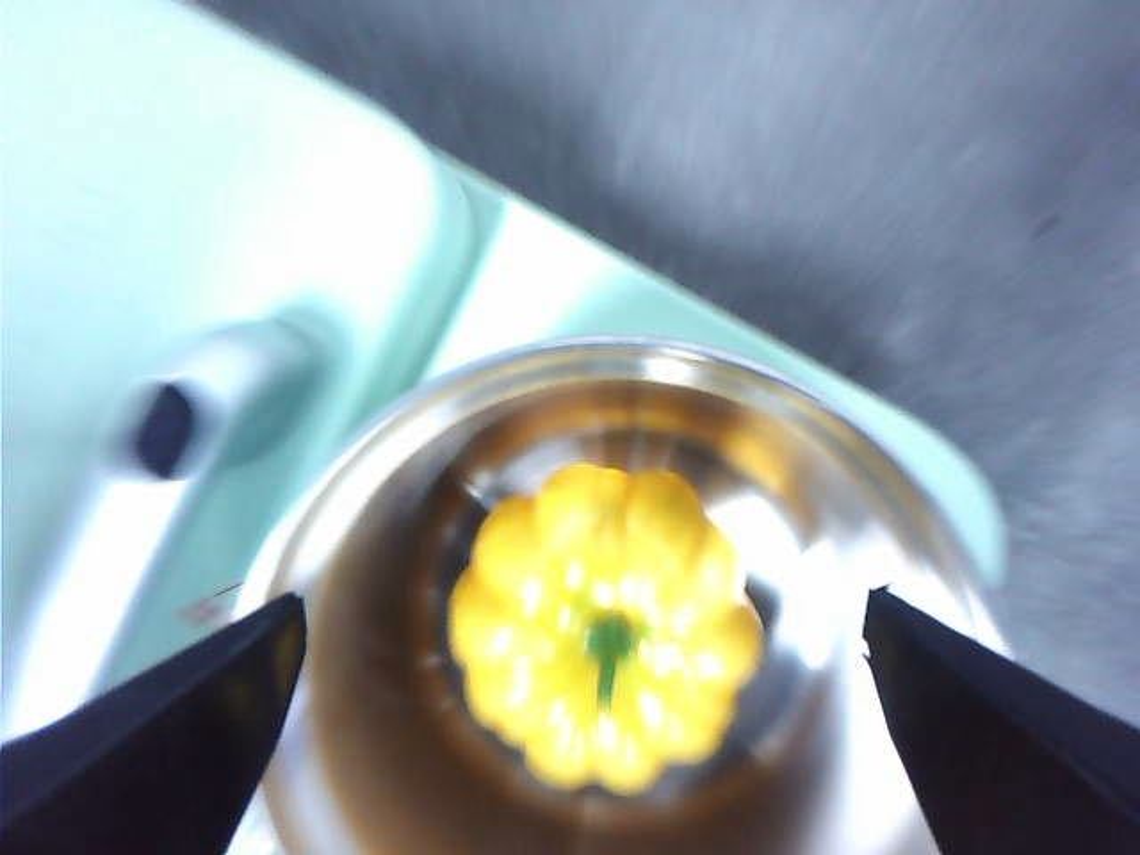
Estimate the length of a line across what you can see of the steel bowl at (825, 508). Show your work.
True size ≈ 13.6 cm
Opposite edges: (244, 596), (978, 596)
Size in the image = 978 - 244 = 734 px
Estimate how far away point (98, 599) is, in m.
0.178
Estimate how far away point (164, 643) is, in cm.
20.7
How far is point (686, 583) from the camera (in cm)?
18.8
